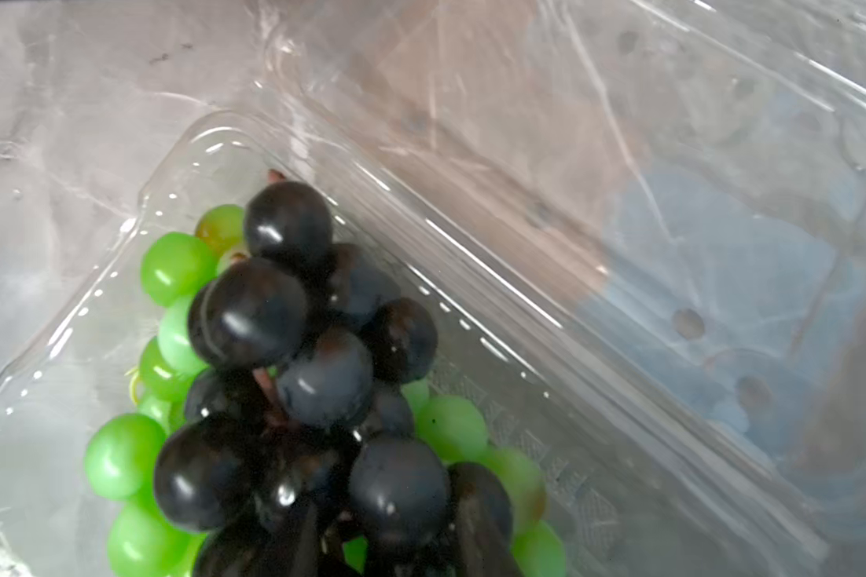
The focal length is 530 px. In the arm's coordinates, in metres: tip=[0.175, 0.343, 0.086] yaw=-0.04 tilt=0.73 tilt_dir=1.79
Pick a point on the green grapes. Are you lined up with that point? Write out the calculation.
Green grapes: pixel (121, 453)
Going straight down, the gripper lands at: (387, 527)
Offset right in the picture ≈ -0.081 m
Offset up in the picture ≈ 0.004 m
Picture right, in the arm's axes = (cos(yaw), sin(yaw)) = (cos(-0.04), sin(-0.04)) = (0.999, -0.040)
Picture up, in the arm's axes = (-sin(yaw), cos(yaw)) = (0.040, 0.999)
Move = offset right × picture right + offset up × picture up = -0.081 × (0.999, -0.040) + 0.004 × (0.040, 0.999) = (-0.081, 0.007) m
New position = tip + move = (0.175, 0.343) + (-0.081, 0.007) = (0.094, 0.350) m
Length of the move = √((-0.081)² + 0.007²) = 0.081 m
Lined up (within 0.02 m)? 0.081 ≥ 0.02, so no
